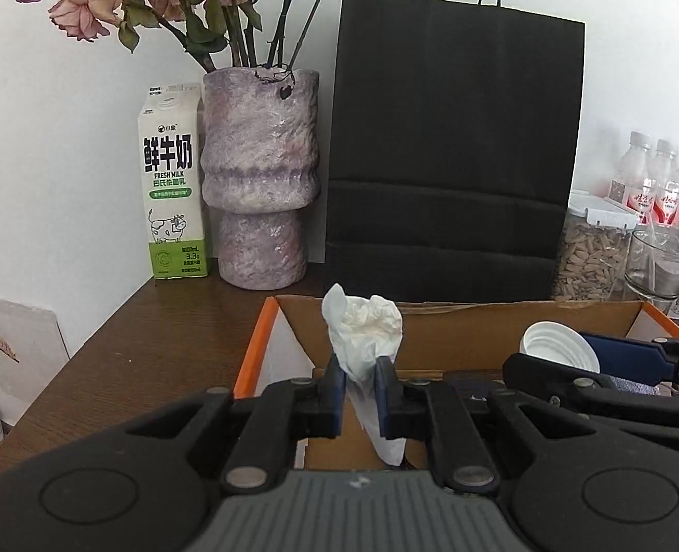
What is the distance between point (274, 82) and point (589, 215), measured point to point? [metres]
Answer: Estimated: 0.354 m.
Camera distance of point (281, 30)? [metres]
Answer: 0.308 m from the camera.
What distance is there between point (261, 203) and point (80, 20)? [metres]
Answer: Somewhere around 0.259 m.
